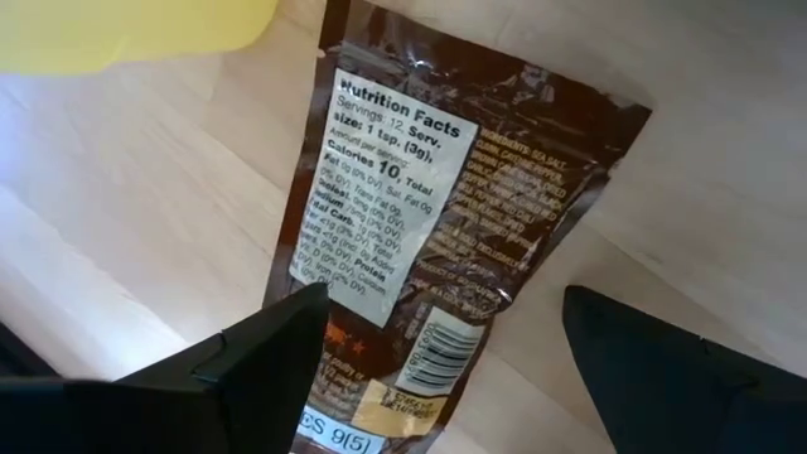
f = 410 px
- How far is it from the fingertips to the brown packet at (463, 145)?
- About 1.6 inches straight-line.
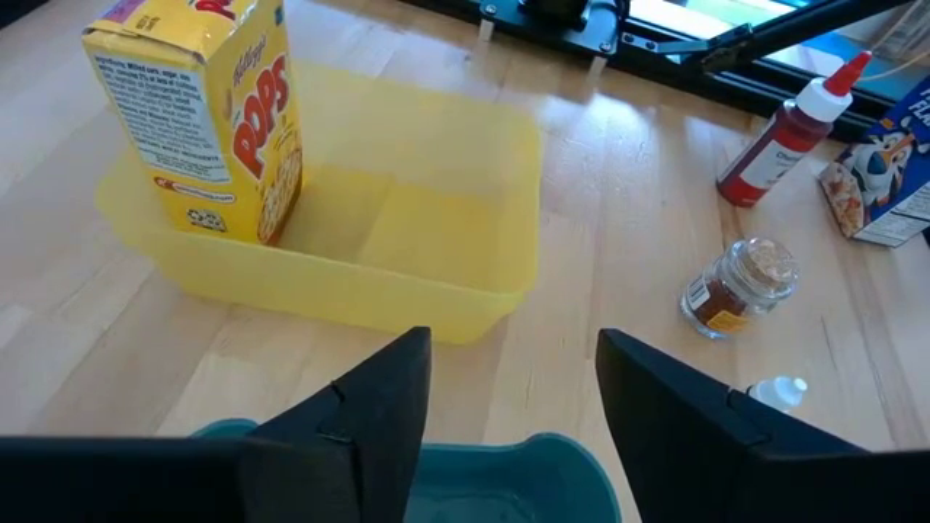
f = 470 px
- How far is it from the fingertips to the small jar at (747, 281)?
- About 7.8 inches straight-line.
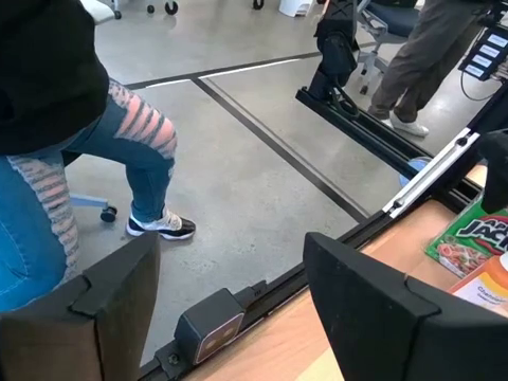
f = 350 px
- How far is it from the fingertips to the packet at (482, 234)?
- About 15.5 inches straight-line.
